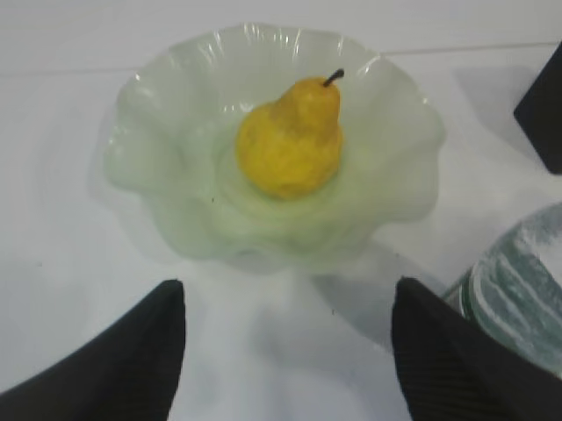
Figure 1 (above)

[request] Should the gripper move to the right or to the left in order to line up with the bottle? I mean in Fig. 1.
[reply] Right.
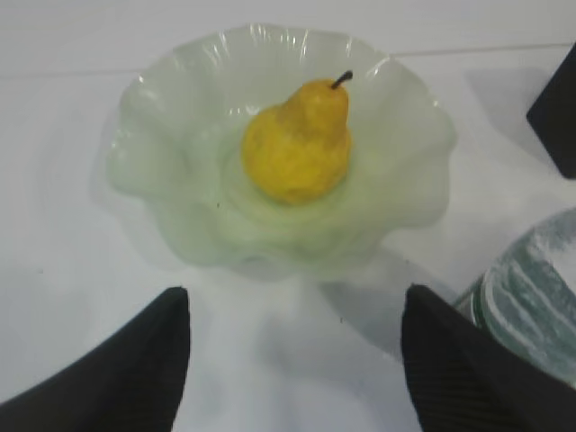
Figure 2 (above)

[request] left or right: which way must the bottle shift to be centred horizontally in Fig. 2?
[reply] Left.
